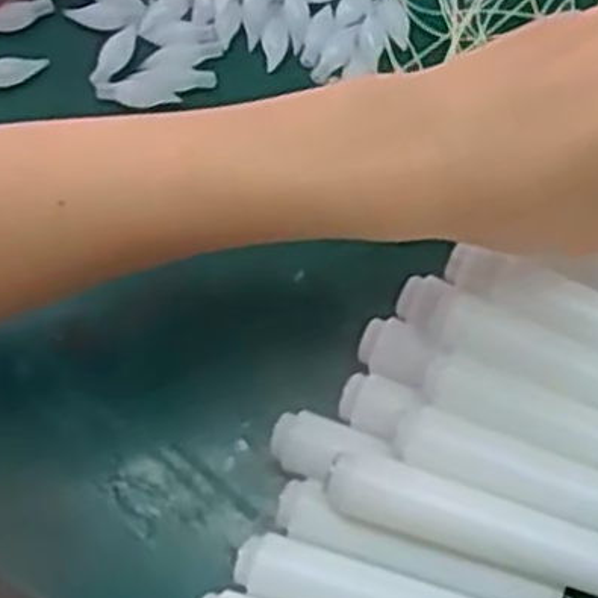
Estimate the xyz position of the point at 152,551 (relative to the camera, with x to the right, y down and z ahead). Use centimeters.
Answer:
(-4.6, 8.0, 35.0)

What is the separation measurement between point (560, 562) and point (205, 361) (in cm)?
14.6

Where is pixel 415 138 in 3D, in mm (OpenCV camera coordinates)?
(32, -44, 296)

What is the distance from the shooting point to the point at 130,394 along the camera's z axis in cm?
38.6

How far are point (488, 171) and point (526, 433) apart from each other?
8.3 centimetres

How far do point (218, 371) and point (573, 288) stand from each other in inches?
5.02

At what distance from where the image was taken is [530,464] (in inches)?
12.58

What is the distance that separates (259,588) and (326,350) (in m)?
0.088

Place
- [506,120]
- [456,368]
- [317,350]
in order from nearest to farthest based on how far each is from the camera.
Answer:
[506,120], [456,368], [317,350]

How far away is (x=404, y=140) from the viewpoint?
29.6 centimetres

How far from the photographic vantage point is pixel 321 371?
1.234 ft

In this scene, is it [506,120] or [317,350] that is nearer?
[506,120]

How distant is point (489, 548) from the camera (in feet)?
1.024

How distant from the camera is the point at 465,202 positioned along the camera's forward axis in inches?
11.85

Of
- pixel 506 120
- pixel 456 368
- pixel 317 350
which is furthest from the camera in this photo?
pixel 317 350

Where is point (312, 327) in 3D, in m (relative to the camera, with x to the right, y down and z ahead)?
(0.005, 0.010, 0.385)

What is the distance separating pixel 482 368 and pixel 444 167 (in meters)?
0.072

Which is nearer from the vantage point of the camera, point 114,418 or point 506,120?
point 506,120

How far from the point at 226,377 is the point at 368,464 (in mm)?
80

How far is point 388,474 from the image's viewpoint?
0.319 m

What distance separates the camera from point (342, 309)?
385 mm

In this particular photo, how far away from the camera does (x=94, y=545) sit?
13.97 inches
